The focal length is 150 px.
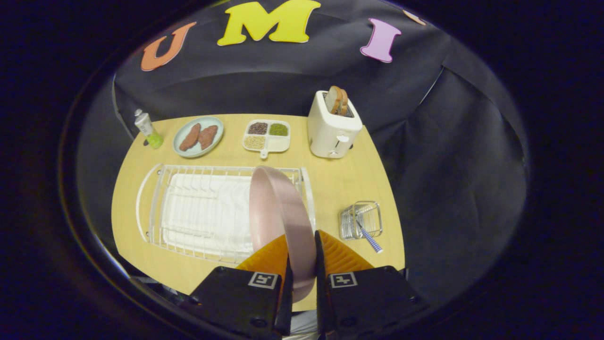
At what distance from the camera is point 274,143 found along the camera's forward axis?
0.524m

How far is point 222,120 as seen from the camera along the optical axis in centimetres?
55.3

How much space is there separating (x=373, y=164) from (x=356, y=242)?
34.4cm

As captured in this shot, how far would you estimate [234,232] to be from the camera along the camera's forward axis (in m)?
0.326

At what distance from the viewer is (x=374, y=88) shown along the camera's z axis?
1.883 ft

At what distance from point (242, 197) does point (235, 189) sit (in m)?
0.034

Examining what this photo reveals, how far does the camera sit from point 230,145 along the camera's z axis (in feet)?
1.604

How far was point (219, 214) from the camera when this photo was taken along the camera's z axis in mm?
341

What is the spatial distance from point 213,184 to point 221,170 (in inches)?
2.35

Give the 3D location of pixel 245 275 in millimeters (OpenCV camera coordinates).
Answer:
(-35, 66, 62)

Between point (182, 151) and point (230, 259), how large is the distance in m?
0.454

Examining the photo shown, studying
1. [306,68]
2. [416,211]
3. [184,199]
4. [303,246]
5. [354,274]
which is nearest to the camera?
[354,274]

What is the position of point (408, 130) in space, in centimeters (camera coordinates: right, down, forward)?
(63.9, -31.2, 75.1)

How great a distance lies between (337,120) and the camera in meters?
0.397

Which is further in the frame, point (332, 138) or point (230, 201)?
point (332, 138)

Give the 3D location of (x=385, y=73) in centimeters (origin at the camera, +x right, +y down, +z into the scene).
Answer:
(37.1, -53.8, 48.2)

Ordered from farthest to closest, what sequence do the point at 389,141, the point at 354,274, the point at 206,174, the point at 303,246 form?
the point at 389,141
the point at 206,174
the point at 303,246
the point at 354,274

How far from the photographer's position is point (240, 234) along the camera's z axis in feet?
1.073

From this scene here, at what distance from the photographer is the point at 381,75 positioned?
0.494m

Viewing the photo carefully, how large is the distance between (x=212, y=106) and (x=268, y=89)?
0.290m

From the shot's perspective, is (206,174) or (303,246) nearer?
(303,246)

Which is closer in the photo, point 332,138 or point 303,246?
point 303,246

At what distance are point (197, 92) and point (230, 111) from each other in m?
0.222
